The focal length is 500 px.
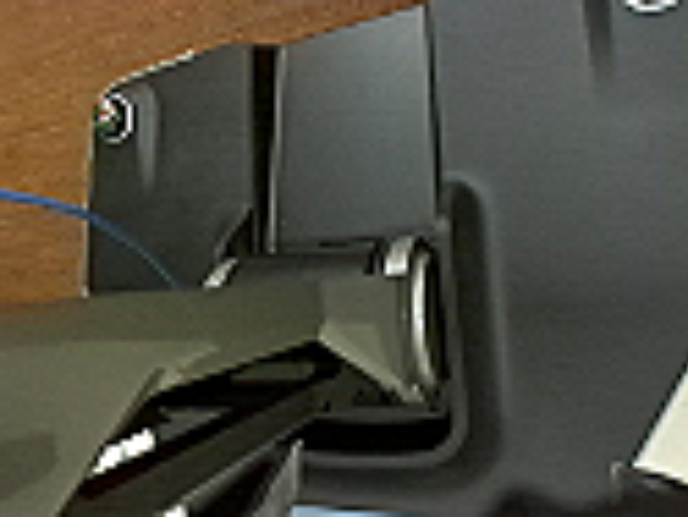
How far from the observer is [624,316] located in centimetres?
34.6

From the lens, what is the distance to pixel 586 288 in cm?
35.7

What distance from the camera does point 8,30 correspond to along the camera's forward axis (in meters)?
1.033

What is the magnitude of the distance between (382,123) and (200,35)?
540 millimetres

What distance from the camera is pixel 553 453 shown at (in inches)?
13.94

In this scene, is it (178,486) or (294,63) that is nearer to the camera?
(178,486)

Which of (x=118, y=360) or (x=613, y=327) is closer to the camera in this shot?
(x=118, y=360)

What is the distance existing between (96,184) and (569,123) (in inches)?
19.83

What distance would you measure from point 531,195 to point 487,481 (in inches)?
8.72

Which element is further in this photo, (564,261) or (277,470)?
(564,261)

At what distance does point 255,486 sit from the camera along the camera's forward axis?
0.385 feet

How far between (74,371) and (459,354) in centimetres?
28.6

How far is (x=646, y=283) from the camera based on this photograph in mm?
344

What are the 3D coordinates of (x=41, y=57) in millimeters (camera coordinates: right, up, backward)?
(-581, 389, -1001)

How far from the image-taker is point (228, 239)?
1.650ft

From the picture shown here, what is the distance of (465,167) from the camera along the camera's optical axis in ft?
1.312

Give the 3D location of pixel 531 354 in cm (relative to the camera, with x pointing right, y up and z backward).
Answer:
(14.0, -7.2, -36.4)

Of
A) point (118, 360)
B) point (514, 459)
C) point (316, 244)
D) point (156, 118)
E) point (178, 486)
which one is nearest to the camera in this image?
point (118, 360)

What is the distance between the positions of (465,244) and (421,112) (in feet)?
0.473

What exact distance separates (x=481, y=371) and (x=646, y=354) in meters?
0.116

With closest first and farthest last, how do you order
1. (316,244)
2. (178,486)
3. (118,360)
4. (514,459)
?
(118,360) < (178,486) < (514,459) < (316,244)

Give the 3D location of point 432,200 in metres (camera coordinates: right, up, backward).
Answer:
(0.077, 0.051, -0.430)

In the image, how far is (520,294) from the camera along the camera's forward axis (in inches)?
14.61
